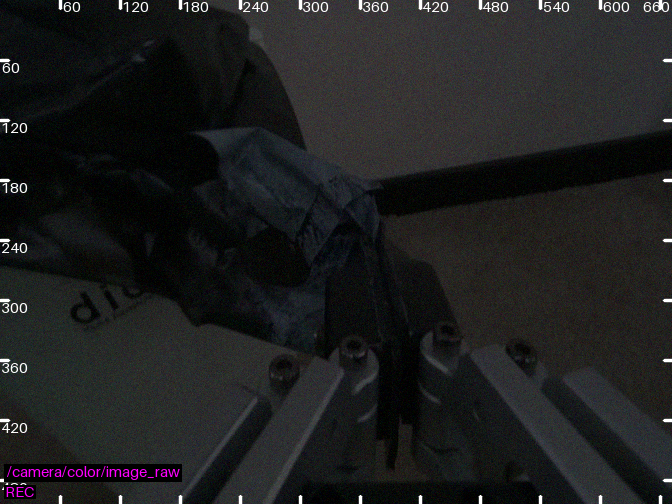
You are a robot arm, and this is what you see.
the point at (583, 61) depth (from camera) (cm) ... 44.4
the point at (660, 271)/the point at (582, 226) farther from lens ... point at (582, 226)
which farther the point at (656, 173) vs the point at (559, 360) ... point at (656, 173)
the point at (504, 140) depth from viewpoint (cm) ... 49.7
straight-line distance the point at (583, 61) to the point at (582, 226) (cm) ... 16.5
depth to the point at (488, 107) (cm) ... 47.4
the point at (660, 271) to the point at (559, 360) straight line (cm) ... 17.9
